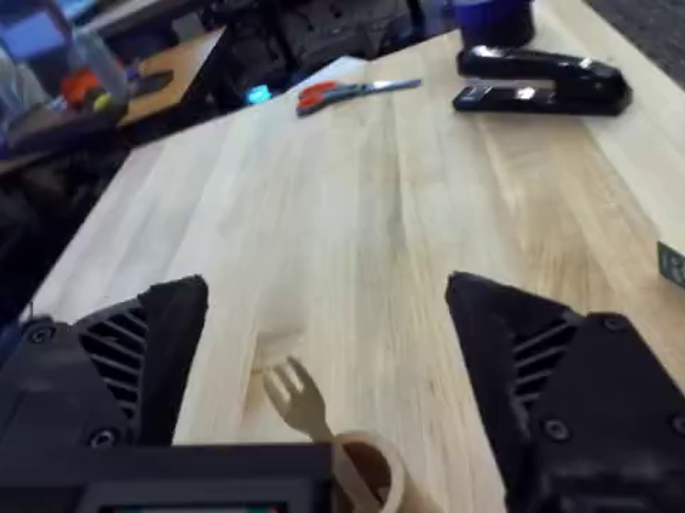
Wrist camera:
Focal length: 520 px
**Camera distance of the cup at pixel (364, 470)?**
11.5 inches

**The spot at pixel (672, 218) vs the black stapler at pixel (545, 80), which is nearer the lens?**
the spot at pixel (672, 218)

**More than 30 inches between the camera and the spot at pixel (500, 27)?**
no

**Which of the two, the spot at pixel (193, 144) or the spot at pixel (373, 258), is further from the camera?**
the spot at pixel (193, 144)

**In this photo, does the spot at pixel (160, 188) lie less than 65 inches from the point the shot was taken from?**
yes

**what depth is the spot at pixel (544, 241) at**
16.2 inches

**What distance is the spot at pixel (463, 372) from the camera at?**
13.8 inches

**In three-dimensional space, how far apart are the black stapler at pixel (545, 80) and the cup at pixel (364, 470)?**
16.7 inches

